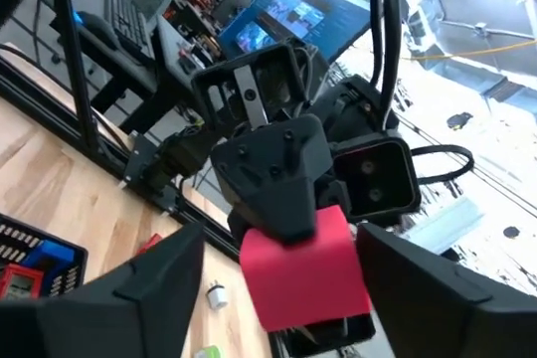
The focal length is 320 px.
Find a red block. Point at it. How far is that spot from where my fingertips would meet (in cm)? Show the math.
Where the fingertips would meet: at (281, 236), depth ≈ 10.9 cm
Red block: at (304, 278), depth ≈ 10.1 cm
Ahead = object depth - fingertip depth = 10.1 - 10.9 = -0.8 cm
Right of the fingertips ≈ 0.6 cm
Down from the fingertips ≈ 1.2 cm
Distance = sqrt(ahead^2 + right^2 + down^2) = sqrt((-0.8)^2 + 0.6^2 + 1.2^2) = 1.6 cm
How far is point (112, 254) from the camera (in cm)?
49.5
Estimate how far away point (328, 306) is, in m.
0.10
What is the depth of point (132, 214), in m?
0.60
